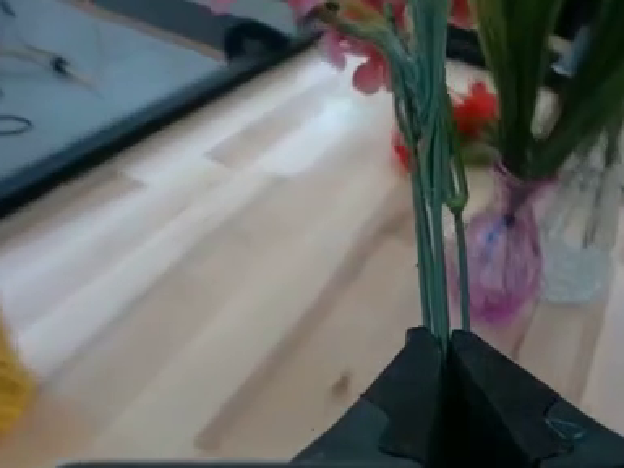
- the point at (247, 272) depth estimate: 36.8 centimeters
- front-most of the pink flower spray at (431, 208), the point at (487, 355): the point at (487, 355)
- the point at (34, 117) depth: 219.9 centimeters
